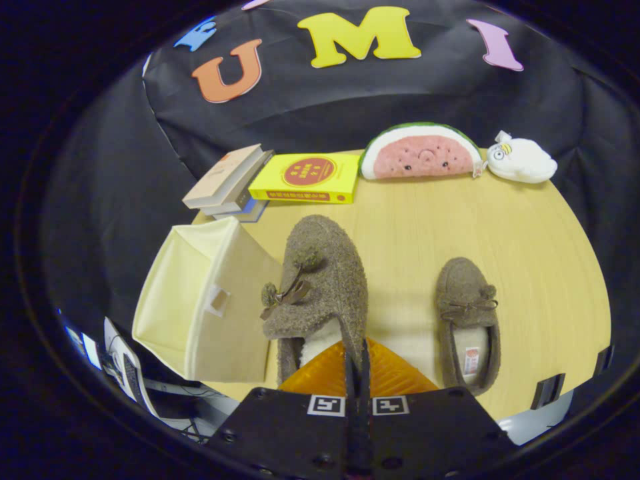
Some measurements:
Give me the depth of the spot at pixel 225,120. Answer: Approx. 696 mm.
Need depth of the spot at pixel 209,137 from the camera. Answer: Approx. 766 mm.
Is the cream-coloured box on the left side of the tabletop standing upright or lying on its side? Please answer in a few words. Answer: Standing upright
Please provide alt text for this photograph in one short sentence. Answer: A robotic gripper holds a brown shoe above a wooden table, with its mate, a cream box, books and plush toys nearby.
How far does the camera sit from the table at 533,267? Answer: Approx. 236 mm.
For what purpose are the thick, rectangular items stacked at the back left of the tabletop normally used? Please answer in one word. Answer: Reading
